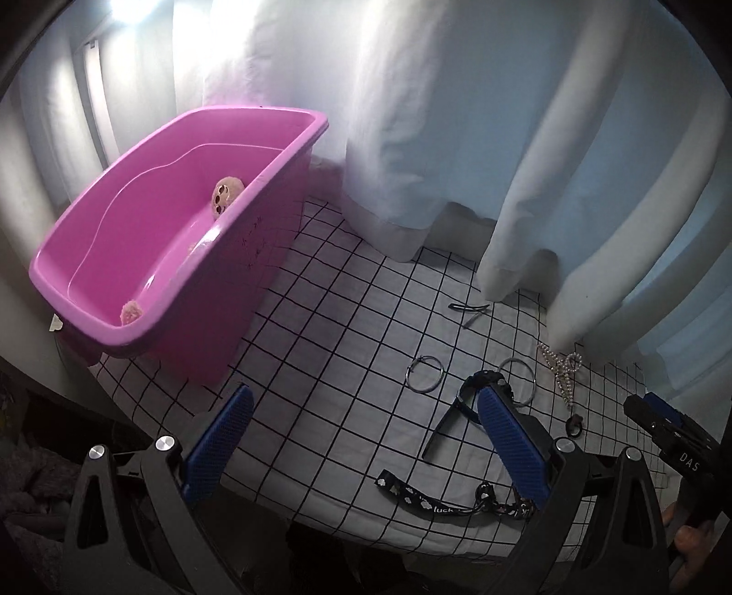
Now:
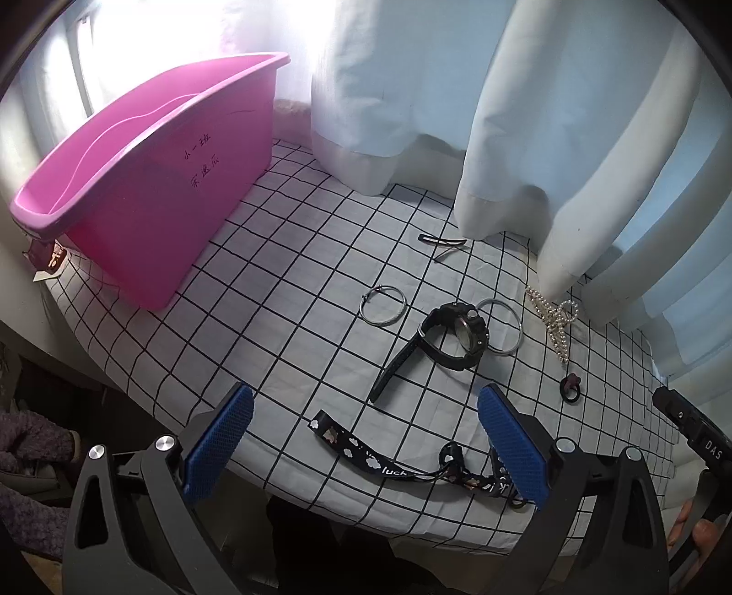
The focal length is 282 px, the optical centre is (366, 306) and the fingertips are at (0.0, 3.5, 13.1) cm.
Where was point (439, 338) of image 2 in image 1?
[470, 398]
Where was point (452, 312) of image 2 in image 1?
[484, 379]
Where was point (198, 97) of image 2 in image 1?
[258, 186]
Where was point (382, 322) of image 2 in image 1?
[425, 389]
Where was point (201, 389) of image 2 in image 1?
[271, 460]
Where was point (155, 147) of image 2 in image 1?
[222, 244]
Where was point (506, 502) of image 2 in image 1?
[525, 522]
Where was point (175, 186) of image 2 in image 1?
[233, 275]
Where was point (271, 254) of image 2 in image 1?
[319, 328]
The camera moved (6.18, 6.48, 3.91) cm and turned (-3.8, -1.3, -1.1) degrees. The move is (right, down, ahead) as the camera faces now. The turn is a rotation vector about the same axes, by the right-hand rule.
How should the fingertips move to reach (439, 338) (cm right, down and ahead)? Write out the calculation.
Same point in image 1: (470, 398)
Lens distortion: too large to triangulate
Depth ≈ 29.8 cm
Right of the camera ≈ 7.9 cm
Down from the camera ≈ 3.5 cm
Offset = (right, down, depth) - fingertips = (7.9, 3.5, 29.8) - (0.0, 3.5, 13.1) = (7.9, 0.0, 16.7) cm
Between the fingers? no
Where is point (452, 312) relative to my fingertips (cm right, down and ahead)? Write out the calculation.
Same point in image 1: (484, 379)
Lens distortion: too large to triangulate
Depth ≈ 28.2 cm
Right of the camera ≈ 8.9 cm
Down from the camera ≈ 0.7 cm
Offset = (right, down, depth) - fingertips = (8.9, 0.7, 28.2) - (0.0, 3.5, 13.1) = (8.9, -2.8, 15.1) cm
Between the fingers? no
